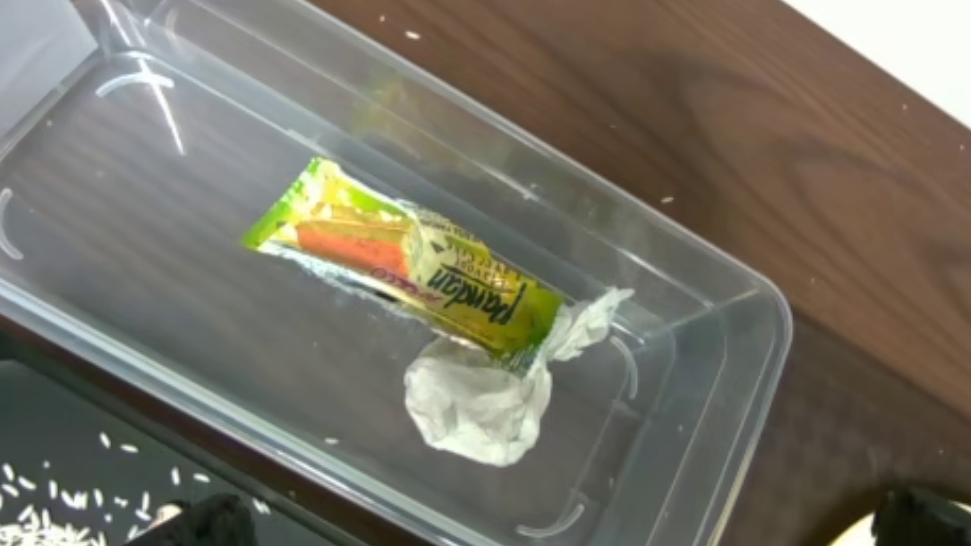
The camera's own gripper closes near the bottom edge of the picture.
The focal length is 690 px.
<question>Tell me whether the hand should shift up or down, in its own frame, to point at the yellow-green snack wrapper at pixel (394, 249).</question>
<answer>down</answer>
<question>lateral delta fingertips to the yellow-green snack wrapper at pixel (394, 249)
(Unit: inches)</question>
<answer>2.8 left</answer>
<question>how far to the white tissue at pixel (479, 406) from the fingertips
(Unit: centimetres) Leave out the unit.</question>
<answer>19.4</answer>
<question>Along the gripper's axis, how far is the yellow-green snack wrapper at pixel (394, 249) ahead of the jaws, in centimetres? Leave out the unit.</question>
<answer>20.5</answer>
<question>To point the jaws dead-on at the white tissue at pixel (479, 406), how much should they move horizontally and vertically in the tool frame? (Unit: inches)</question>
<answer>1.3 left, then 3.9 down</answer>
